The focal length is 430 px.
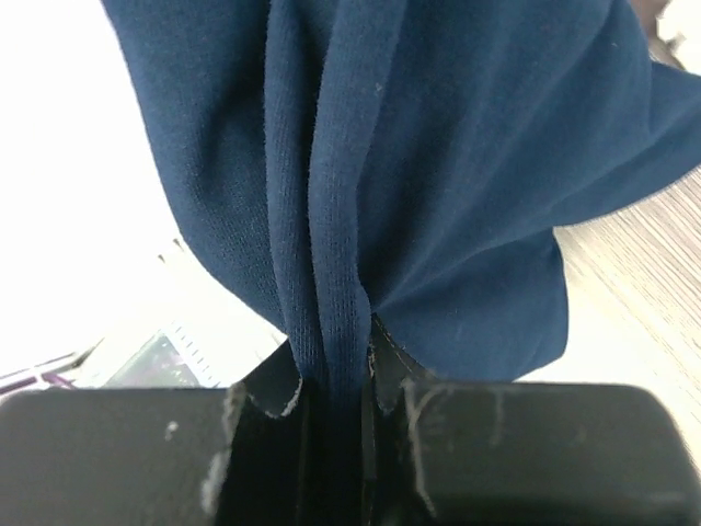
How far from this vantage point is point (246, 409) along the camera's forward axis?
0.133 ft

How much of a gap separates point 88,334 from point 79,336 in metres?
0.011

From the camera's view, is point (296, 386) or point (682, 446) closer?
point (682, 446)

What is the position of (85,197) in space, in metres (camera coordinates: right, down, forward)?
(-0.197, -0.050, 0.315)

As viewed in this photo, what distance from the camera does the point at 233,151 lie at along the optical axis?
0.385 ft

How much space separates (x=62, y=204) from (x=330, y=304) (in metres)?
0.292

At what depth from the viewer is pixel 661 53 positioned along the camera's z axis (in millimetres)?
301

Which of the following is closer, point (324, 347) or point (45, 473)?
point (45, 473)

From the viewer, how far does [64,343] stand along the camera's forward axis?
51.1cm

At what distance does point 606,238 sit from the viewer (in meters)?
0.346

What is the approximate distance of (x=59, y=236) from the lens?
33.4 centimetres

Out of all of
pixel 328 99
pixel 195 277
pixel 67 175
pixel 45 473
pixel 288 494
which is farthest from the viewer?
pixel 195 277

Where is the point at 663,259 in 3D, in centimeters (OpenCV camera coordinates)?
(24.5, -0.5, 33.5)

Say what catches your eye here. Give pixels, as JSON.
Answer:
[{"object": "navy t-shirt", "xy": [438, 164]}]

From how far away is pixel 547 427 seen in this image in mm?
33

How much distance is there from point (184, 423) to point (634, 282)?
0.392 metres

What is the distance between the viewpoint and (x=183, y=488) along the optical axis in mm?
30

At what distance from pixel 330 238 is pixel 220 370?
428 mm
